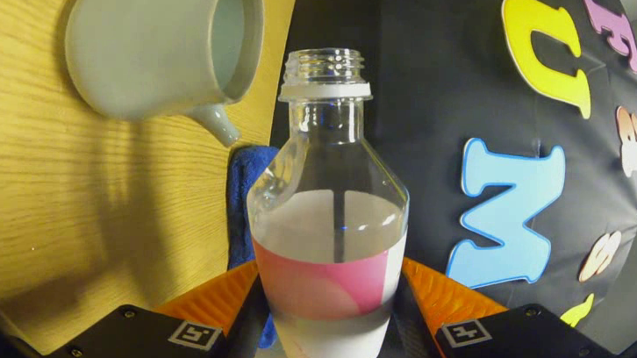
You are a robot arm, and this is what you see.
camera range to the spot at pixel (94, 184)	11.8cm.
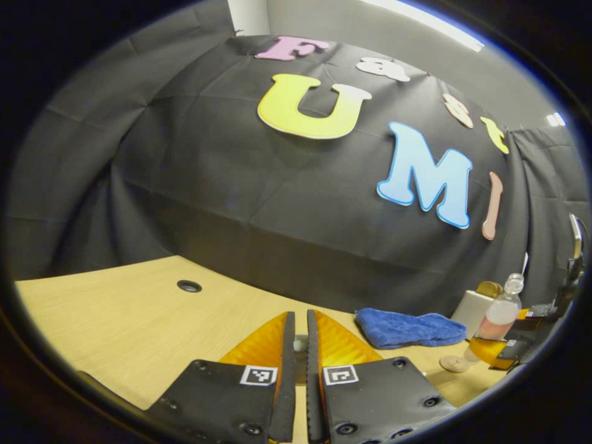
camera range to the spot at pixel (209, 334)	23.5cm.
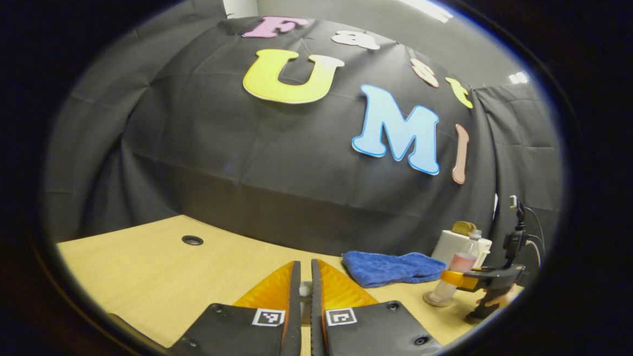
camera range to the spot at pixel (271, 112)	50.2cm.
